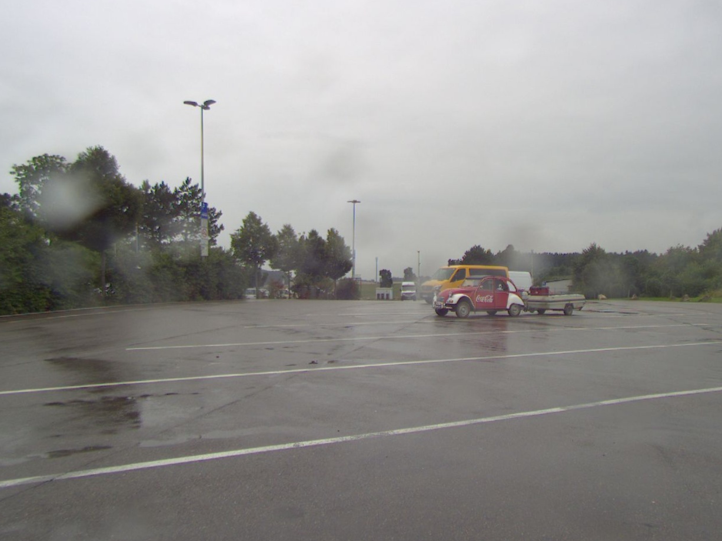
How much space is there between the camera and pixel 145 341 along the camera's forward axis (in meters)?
11.6

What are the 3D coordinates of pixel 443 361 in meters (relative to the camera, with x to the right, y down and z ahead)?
(1.37, 1.46, 9.70)

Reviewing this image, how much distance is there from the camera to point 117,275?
24667mm

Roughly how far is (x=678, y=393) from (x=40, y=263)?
19.8m

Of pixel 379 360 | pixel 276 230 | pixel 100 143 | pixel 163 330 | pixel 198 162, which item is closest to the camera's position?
pixel 379 360

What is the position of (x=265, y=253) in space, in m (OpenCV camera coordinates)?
(-6.33, -1.04, 38.03)

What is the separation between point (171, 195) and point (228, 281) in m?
29.3

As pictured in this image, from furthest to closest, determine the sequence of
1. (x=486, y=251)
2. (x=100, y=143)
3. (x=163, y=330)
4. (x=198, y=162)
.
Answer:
(x=486, y=251) > (x=198, y=162) > (x=100, y=143) > (x=163, y=330)

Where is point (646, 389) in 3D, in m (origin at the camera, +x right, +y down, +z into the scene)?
(3.79, 1.53, 7.76)

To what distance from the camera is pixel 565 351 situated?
1122 cm

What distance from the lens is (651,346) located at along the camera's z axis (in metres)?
12.5

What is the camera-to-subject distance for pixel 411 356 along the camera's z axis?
1008 cm

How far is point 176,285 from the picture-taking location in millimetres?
28100

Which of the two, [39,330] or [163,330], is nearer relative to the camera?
[163,330]

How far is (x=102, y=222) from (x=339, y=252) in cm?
3277

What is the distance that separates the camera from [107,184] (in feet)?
76.1

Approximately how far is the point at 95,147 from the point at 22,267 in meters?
6.60

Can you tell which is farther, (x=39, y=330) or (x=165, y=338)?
(x=39, y=330)

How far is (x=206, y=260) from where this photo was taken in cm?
3104

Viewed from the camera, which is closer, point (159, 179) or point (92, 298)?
point (92, 298)

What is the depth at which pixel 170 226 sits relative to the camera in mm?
61084

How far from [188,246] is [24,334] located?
1164 centimetres

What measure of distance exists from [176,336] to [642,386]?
907 centimetres
